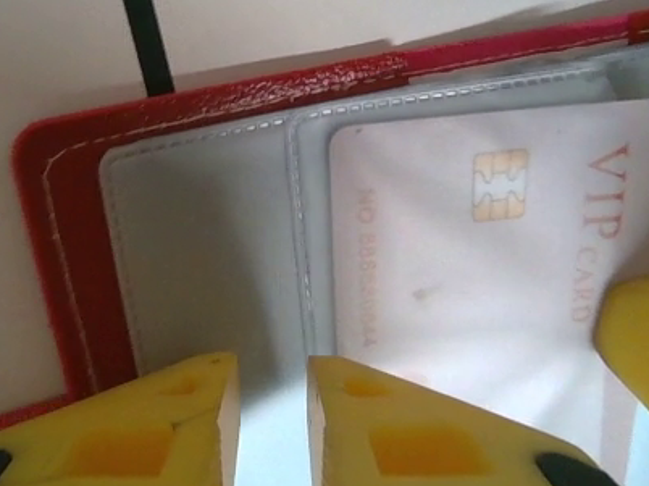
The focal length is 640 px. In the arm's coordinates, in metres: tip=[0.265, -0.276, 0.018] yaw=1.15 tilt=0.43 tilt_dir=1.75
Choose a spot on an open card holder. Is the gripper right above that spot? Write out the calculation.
Open card holder: at (60, 262)
Where the gripper would land: (260, 367)
Offset right in the image ≈ -0.029 m
Offset up in the image ≈ 0.020 m
Image right, in the arm's axes = (cos(yaw), sin(yaw)) = (cos(1.15), sin(1.15)) = (0.408, 0.913)
Image up, in the arm's axes = (-sin(yaw), cos(yaw)) = (-0.913, 0.408)
Move = offset right · image right + offset up · image up = -0.029 · (0.408, 0.913) + 0.020 · (-0.913, 0.408) = (-0.030, -0.018) m
Goal = tip + move = (0.265, -0.276) + (-0.030, -0.018) = (0.235, -0.294) m
Distance to move = √((-0.030)² + (-0.018)²) = 0.035 m
Lined up (within 0.02 m)? 0.035 ≥ 0.02, so no
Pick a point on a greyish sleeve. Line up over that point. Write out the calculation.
Greyish sleeve: at (202, 246)
Where the gripper would land: (260, 367)
Offset right in the image ≈ -0.009 m
Offset up in the image ≈ 0.021 m
Image right, in the arm's axes = (cos(yaw), sin(yaw)) = (cos(1.15), sin(1.15)) = (0.408, 0.913)
Image up, in the arm's axes = (-sin(yaw), cos(yaw)) = (-0.913, 0.408)
Move = offset right · image right + offset up · image up = -0.009 · (0.408, 0.913) + 0.021 · (-0.913, 0.408) = (-0.023, 0.000) m
Goal = tip + move = (0.265, -0.276) + (-0.023, 0.000) = (0.242, -0.276) m
Distance to move = √((-0.023)² + 0.000²) = 0.023 m
Lined up already (within 0.02 m)? 0.023 ≥ 0.02, so no
